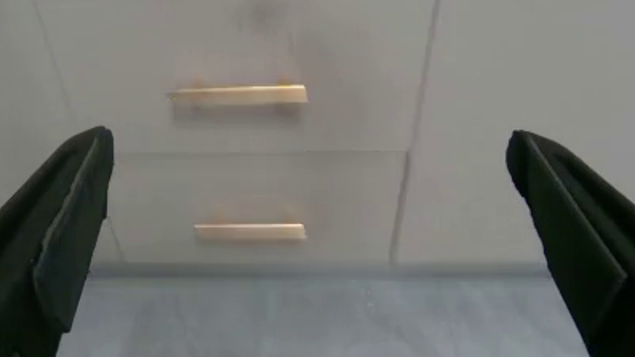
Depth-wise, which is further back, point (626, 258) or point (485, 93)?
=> point (485, 93)
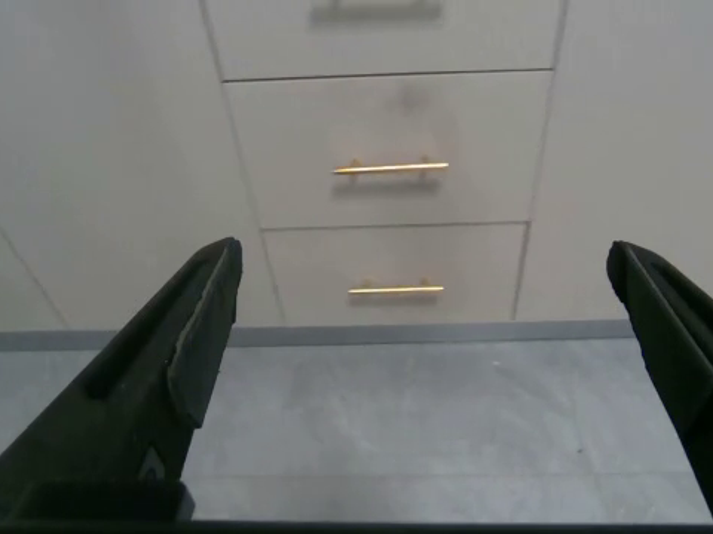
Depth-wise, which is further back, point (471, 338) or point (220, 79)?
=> point (471, 338)
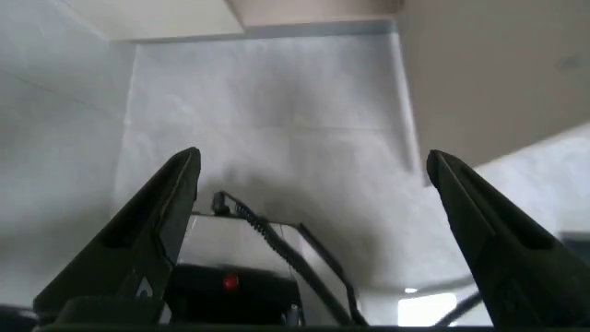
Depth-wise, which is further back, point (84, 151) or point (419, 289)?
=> point (84, 151)
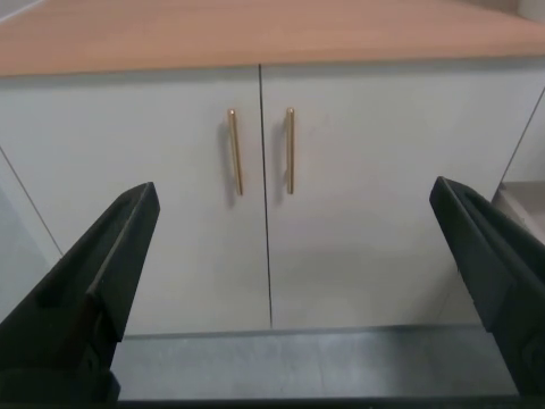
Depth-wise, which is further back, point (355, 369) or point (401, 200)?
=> point (355, 369)
